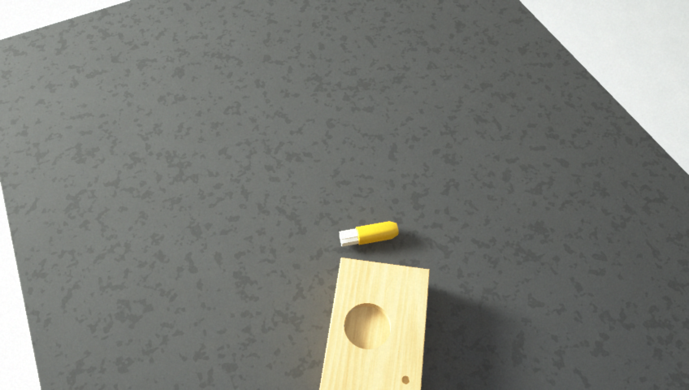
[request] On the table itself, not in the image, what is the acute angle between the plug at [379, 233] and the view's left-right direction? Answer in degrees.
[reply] 11
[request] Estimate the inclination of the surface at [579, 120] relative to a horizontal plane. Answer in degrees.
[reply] 0
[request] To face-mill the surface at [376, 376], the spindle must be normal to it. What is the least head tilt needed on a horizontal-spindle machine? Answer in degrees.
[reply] 90
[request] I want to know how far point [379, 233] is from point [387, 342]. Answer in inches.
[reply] 4.0
